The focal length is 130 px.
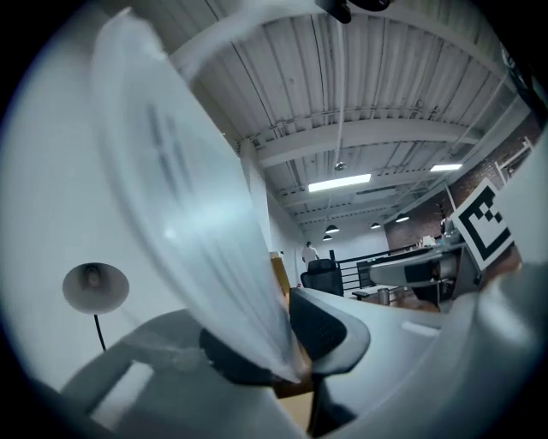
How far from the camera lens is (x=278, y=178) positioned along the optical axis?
284.2 cm

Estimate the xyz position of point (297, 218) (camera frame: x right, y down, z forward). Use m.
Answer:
(0.762, -0.225, 4.867)

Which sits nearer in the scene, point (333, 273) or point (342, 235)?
point (333, 273)

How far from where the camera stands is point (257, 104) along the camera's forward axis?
123.7 cm

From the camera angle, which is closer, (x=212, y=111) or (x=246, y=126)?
(x=212, y=111)

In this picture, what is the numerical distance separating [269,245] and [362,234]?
4523 millimetres

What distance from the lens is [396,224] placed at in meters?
4.383

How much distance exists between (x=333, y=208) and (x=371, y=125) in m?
3.379

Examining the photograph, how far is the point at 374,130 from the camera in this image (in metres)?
1.326

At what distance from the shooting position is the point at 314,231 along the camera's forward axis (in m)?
5.026

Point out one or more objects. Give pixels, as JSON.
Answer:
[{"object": "clear panel", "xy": [184, 206]}]

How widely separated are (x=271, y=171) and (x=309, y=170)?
2.654 feet

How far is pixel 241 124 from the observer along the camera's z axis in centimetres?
148.6

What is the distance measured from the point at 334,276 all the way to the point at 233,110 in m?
2.390

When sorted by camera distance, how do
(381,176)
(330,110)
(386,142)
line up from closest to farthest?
(330,110) → (386,142) → (381,176)

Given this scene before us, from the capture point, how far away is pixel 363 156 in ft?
7.208

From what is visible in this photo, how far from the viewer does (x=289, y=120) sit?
59.06 inches

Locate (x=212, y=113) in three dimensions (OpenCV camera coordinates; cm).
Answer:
(-70.2, -120.1, 106.7)
